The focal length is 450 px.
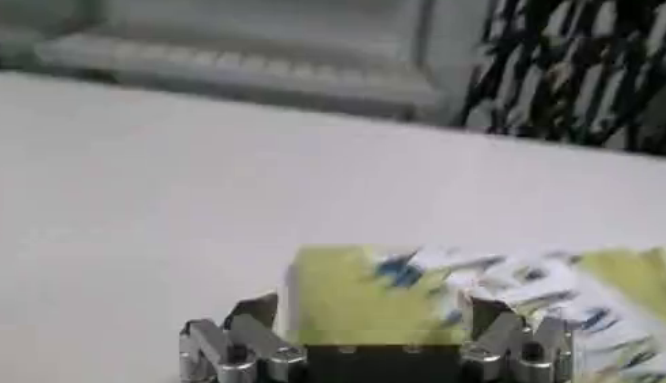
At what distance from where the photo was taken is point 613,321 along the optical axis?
275mm

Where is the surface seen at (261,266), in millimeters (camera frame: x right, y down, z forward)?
(-45, 48, 287)

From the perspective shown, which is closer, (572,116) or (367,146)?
(367,146)

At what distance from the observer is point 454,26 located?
3.409 ft

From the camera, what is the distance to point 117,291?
0.251 m

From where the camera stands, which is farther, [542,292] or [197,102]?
[197,102]

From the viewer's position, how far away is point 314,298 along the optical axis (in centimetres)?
26.4

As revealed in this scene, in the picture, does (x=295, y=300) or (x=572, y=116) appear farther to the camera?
(x=572, y=116)

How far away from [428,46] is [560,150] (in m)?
0.717

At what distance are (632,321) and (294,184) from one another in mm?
270

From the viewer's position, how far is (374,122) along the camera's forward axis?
0.585 meters

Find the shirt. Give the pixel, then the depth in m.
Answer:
[642,332], 0.268 m

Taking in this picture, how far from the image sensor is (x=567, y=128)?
122.9 centimetres

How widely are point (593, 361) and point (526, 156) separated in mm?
350

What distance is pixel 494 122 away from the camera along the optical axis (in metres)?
1.200

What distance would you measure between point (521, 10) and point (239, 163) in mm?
1037

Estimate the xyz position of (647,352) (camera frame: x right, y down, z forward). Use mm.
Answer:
(182, 93, 252)

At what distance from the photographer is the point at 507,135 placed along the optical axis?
116.6 cm
